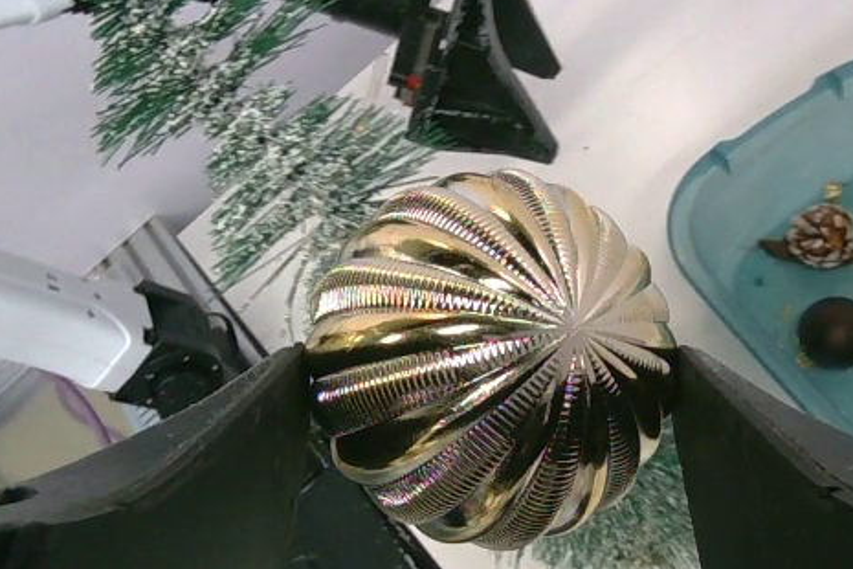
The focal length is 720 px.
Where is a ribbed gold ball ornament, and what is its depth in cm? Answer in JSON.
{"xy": [490, 364], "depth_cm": 12.3}
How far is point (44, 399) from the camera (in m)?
0.725
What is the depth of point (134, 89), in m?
0.195
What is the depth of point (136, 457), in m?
0.090
